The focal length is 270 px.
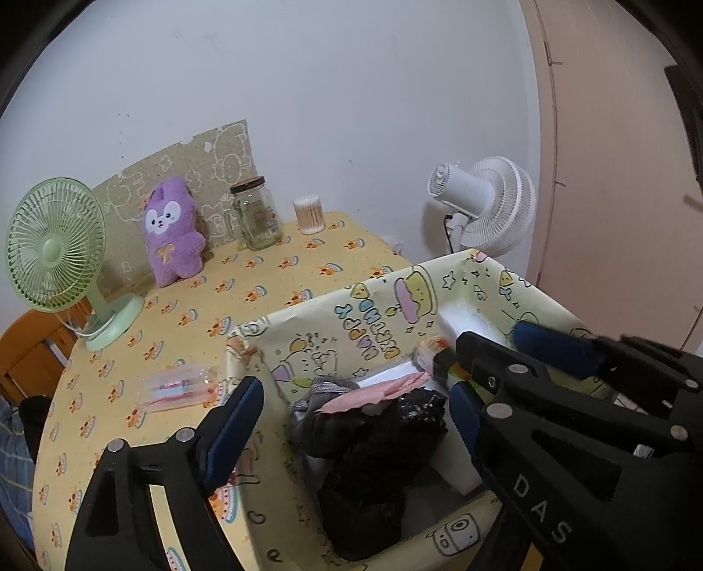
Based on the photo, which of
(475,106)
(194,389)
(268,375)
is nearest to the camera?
(268,375)

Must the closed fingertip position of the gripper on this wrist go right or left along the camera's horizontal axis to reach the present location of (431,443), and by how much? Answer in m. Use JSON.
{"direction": "right", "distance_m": 0.043}

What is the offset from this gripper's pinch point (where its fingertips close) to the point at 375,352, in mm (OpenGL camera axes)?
(16, 0, -75)

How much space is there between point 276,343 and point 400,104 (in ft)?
2.313

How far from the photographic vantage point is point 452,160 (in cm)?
71.0

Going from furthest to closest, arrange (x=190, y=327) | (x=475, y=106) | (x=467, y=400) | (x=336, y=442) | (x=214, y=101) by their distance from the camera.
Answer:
(x=475, y=106) → (x=214, y=101) → (x=190, y=327) → (x=336, y=442) → (x=467, y=400)

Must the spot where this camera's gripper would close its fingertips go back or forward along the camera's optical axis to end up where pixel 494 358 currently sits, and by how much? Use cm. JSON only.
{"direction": "back", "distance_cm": 3.2}

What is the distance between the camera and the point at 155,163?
420mm

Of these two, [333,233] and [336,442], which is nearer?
[336,442]

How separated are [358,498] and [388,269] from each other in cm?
31.4

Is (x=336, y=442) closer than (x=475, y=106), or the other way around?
(x=336, y=442)

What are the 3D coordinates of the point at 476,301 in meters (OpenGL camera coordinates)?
(0.101, 0.004, -0.209)

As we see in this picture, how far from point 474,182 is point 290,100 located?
48.3 centimetres

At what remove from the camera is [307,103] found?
0.492 metres

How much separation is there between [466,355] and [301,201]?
19.22 inches

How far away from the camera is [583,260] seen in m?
0.783

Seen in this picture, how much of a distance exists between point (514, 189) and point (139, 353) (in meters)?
0.822

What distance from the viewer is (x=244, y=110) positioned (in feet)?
1.471

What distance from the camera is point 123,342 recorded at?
1.122 ft

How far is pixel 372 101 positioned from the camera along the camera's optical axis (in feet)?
1.765

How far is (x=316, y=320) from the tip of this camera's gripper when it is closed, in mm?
57

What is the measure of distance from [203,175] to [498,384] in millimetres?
653

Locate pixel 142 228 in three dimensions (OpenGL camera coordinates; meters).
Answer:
(-0.506, 0.189, -0.478)

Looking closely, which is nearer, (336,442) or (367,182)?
(336,442)

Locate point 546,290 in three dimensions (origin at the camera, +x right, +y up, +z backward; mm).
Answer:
(900, 81, -1039)

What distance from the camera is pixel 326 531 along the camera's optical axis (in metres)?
0.121

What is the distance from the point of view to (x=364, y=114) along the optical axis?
1.813 feet
